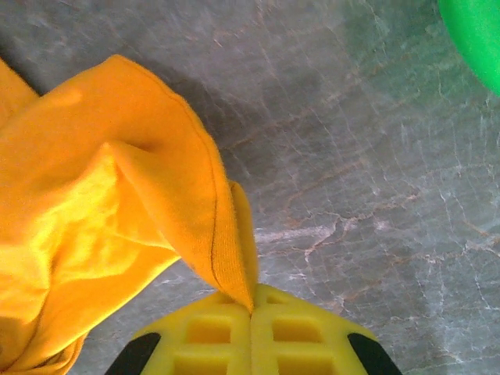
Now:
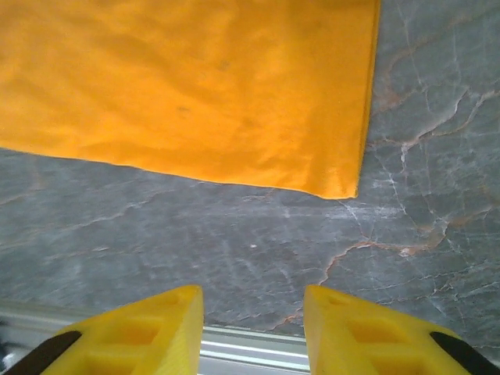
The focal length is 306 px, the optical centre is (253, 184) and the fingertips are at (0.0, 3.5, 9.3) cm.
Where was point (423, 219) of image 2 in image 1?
[327, 297]
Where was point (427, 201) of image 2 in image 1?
[328, 285]
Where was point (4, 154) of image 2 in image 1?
out of view
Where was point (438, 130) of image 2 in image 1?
[326, 241]
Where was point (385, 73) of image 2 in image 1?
[285, 207]
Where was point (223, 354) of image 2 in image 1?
out of view
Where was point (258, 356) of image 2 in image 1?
out of view
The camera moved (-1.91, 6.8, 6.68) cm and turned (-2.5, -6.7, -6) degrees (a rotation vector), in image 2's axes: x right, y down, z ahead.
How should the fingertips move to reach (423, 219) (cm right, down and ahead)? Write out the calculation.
Same point in image 1: (327, 297)
Lens distortion: small
Without the rotation = (327, 297) rotated by (2.5, 6.7, 6) degrees = (353, 295)
Shift in y = 295 - 219 = 76 px
Pixels from centre = 295 - 184 = 111 px
Depth = (focal length * move down - pixels from centre * move ahead) / shift = (306 * 6.8 - 111 * 6.68) / 76 = (2080.8 - 741.48) / 76 = 1339.32 / 76 = 17.6 cm
Right of the camera = (x - centre x) * depth / focal length = (423 - 253) * 17.6 / 306 = 9.8 cm
Down from the camera = (y - centre y) * depth / focal length = (219 - 184) * 17.6 / 306 = 2.0 cm
Offset = (right, down, depth) - fingertips = (9.8, 2.0, 17.6) - (0.0, 3.5, 9.3) = (9.8, -1.5, 8.3) cm
Between the fingers? no
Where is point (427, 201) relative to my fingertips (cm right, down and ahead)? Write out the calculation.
Same point in image 1: (328, 285)
Lens distortion: small
Without the rotation = (328, 285) rotated by (2.5, 6.7, 6) degrees = (355, 283)
Shift in y = 283 - 201 = 82 px
Pixels from centre = 283 - 184 = 99 px
Depth = (focal length * move down - pixels from centre * move ahead) / shift = (306 * 6.8 - 99 * 6.68) / 82 = (2080.8 - 661.32) / 82 = 1419.48 / 82 = 17.3 cm
Right of the camera ~ 10.0 cm
Down from the camera ~ 0.9 cm
Offset = (right, down, depth) - fingertips = (10.0, 0.9, 17.3) - (0.0, 3.5, 9.3) = (10.0, -2.6, 8.0) cm
Between the fingers? no
